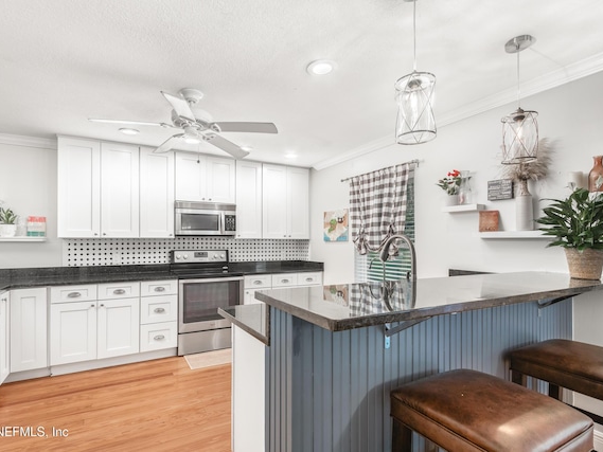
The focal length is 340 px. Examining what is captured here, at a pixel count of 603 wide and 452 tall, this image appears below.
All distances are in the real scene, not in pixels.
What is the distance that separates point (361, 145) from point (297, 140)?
31.2 inches

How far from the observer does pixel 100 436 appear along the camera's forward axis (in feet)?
7.31

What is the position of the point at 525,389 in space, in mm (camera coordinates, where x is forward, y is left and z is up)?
(1266, -826, -604)

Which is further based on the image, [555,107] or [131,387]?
[131,387]

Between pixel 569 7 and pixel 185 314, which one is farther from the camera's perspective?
pixel 185 314

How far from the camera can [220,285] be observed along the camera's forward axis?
13.3ft

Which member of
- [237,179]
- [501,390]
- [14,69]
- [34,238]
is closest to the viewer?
[501,390]

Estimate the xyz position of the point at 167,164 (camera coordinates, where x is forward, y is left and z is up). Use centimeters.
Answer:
(407, 164, 75)

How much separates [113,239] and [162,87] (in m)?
2.29

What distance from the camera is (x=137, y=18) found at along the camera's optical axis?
66.4 inches

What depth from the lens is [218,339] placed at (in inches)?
157

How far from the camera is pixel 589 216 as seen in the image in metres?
1.90

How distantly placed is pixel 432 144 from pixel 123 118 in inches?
113

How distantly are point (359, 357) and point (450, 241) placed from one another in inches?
80.2

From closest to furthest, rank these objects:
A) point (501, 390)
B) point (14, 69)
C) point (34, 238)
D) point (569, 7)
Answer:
point (501, 390), point (569, 7), point (14, 69), point (34, 238)

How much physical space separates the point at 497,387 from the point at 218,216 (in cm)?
363

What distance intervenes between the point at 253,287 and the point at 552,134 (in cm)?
337

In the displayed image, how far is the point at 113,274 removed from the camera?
151 inches

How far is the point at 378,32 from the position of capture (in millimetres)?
1836

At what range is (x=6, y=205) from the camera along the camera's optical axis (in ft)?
11.6

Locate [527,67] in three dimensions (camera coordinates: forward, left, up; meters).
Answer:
(2.25, -1.48, 1.05)

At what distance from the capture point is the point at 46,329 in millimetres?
3147
